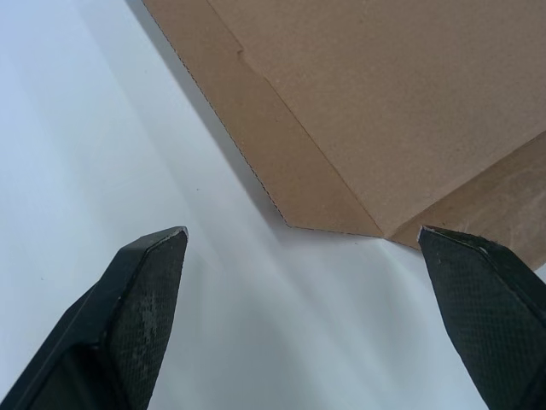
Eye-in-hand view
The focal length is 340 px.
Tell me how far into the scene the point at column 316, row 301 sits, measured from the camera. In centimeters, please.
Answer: 12.7
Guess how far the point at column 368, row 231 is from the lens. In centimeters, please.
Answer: 13.6
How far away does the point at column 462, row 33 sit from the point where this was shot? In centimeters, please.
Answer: 16.2
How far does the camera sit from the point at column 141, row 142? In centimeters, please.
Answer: 15.1
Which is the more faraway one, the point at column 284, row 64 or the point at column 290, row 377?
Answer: point at column 284, row 64
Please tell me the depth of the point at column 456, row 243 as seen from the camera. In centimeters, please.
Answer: 8.0
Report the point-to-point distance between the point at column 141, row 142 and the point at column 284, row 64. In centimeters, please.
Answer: 7.7
